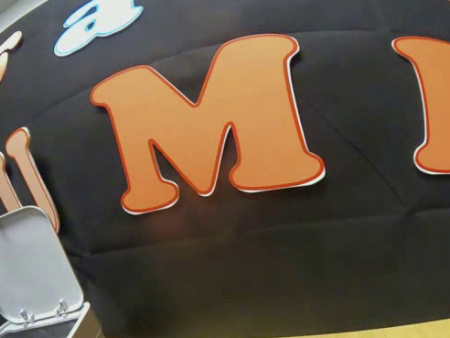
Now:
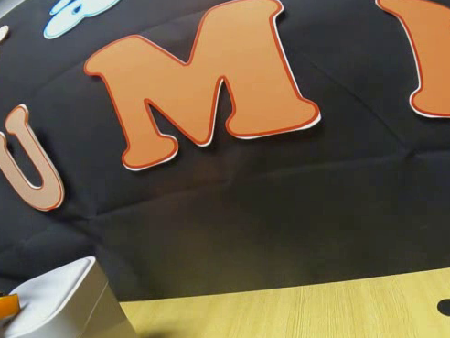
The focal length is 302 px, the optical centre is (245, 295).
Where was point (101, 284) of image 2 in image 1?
[95, 330]
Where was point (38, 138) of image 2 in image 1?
[38, 166]
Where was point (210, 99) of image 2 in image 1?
[216, 146]
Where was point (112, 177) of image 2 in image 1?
[109, 217]
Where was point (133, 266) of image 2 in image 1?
[123, 308]
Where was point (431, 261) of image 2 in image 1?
[420, 316]
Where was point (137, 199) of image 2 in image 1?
[134, 242]
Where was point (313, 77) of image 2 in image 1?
[320, 128]
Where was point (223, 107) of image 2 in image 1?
[228, 156]
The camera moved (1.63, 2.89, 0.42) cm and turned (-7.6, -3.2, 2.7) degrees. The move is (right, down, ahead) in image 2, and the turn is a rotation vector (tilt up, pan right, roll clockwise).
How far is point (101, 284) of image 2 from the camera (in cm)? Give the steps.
Match in image 1: (95, 330)
Lens distortion: too large to triangulate
Depth: about 34.5 cm
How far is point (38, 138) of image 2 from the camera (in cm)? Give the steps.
Match in image 1: (38, 166)
Lens distortion: too large to triangulate
Depth: about 38.2 cm
